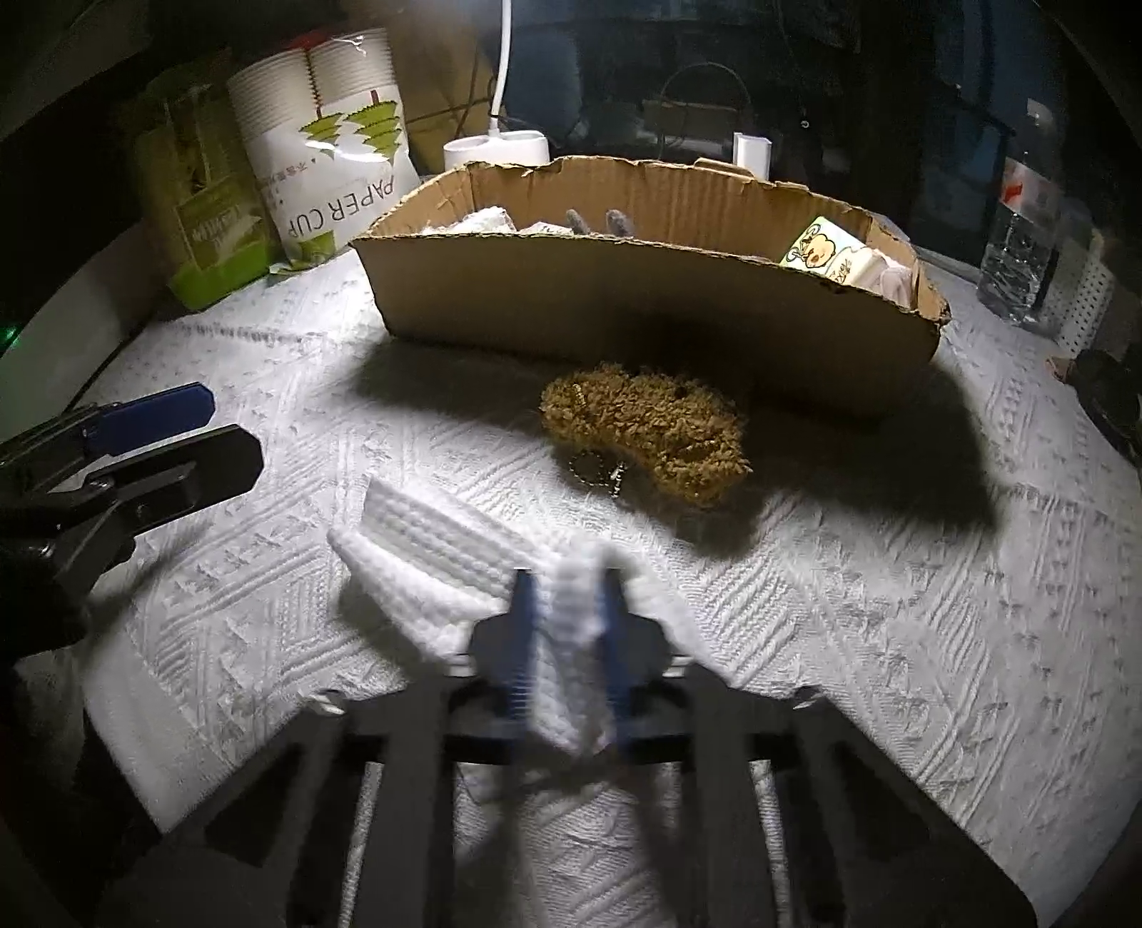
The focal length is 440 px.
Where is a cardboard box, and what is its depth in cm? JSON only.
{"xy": [643, 300], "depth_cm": 15.4}
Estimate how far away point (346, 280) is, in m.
0.286
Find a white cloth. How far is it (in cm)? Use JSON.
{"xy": [457, 565], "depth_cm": 12.9}
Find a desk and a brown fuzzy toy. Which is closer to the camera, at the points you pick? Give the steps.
Desk: at (893, 629), depth ≈ 11.0 cm
Brown fuzzy toy: at (643, 436), depth ≈ 14.0 cm
Comparison: 11.0 < 14.0
Closer: desk
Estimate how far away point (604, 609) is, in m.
0.101
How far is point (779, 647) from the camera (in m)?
0.114
